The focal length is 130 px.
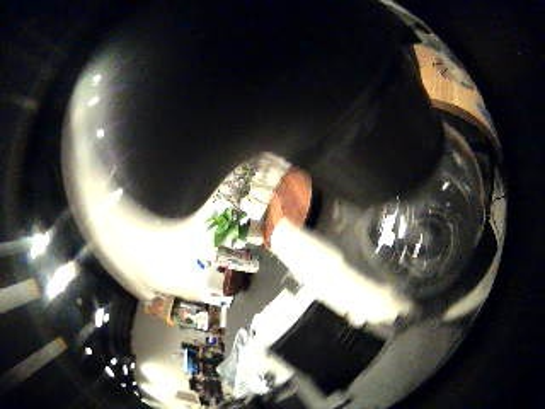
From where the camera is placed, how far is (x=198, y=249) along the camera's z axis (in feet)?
2.818

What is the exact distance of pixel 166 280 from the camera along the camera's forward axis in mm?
1185

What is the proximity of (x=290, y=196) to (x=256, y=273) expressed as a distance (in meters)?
0.353

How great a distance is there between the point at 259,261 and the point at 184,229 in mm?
585

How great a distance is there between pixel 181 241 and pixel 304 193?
94.2 centimetres

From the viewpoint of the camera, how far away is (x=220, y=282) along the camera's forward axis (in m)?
0.679

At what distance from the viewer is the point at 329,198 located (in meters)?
0.269

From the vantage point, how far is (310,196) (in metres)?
0.266

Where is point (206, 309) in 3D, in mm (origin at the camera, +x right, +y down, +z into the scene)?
(-839, 1389, 1237)

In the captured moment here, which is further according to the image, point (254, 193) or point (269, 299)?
point (254, 193)

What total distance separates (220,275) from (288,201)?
71.2cm

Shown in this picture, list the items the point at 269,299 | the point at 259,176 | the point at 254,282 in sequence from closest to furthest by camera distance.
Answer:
the point at 269,299 < the point at 254,282 < the point at 259,176

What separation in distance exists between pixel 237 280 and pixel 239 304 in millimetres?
190

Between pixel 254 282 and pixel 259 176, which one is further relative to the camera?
pixel 259 176

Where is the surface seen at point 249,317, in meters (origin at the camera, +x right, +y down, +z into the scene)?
(-0.086, 0.453, 0.390)

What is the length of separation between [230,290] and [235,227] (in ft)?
1.002

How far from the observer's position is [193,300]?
160.5 cm

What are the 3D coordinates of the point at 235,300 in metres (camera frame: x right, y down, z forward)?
(-0.202, 0.557, 0.601)

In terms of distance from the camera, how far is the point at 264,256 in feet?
1.542

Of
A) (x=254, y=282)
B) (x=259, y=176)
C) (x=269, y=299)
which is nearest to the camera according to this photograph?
(x=269, y=299)

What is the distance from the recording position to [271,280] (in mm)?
362

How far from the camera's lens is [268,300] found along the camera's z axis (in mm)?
333
